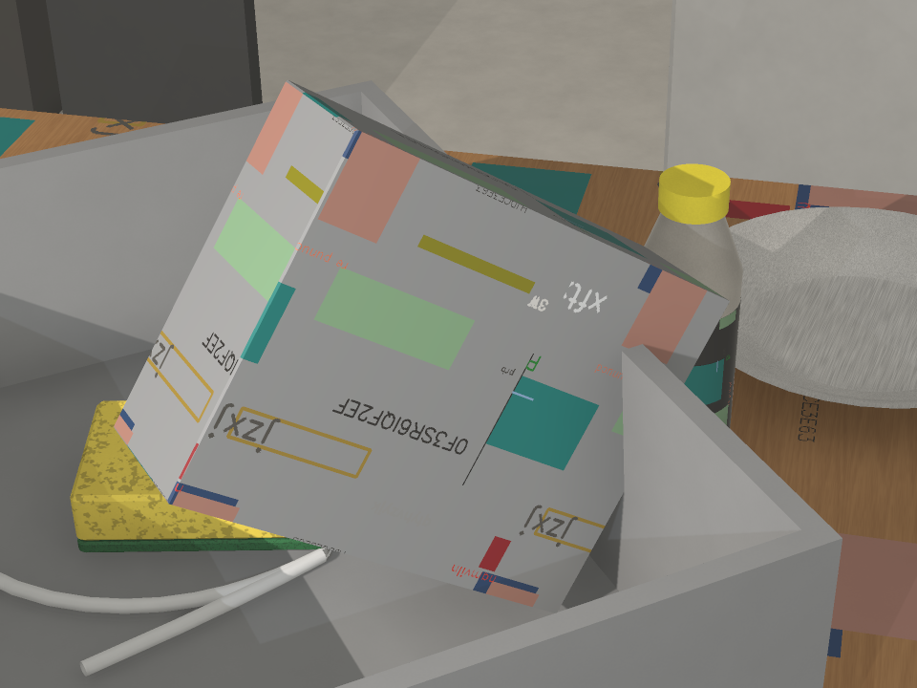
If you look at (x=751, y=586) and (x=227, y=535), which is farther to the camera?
(x=227, y=535)

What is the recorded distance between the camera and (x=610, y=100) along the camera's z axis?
2.650 m

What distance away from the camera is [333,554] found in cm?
76.9

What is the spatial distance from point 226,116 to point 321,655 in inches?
11.13

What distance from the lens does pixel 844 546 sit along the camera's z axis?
77.3cm

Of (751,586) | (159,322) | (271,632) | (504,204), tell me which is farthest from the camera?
(159,322)

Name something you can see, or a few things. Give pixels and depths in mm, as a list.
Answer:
- box (406, 359): 641 mm

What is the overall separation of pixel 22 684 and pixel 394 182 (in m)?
0.261

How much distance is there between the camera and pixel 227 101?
7.213 ft

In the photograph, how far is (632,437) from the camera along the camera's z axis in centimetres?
69.6

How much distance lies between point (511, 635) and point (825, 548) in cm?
11.3

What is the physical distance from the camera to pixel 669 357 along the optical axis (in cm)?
69.9

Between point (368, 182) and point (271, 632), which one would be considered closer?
point (368, 182)

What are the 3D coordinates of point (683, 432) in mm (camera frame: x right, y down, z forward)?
(83, 32, 656)

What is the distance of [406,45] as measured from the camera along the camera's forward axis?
283.0cm

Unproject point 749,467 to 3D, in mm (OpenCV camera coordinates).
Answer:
(102, 43, 623)

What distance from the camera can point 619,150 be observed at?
8.251 ft

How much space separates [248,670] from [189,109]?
1585mm
